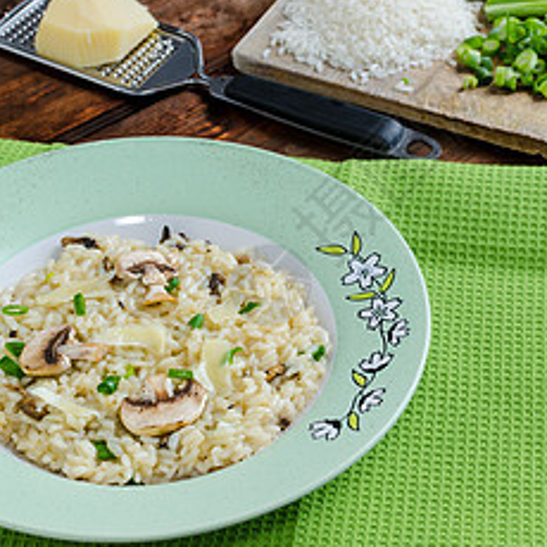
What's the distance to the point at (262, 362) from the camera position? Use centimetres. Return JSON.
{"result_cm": 82.6}
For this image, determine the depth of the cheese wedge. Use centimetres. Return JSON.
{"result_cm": 103.2}
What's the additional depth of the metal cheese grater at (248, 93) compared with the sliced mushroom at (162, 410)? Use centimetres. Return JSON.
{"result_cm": 20.9}
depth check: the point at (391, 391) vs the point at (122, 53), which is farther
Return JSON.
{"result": "point at (122, 53)"}
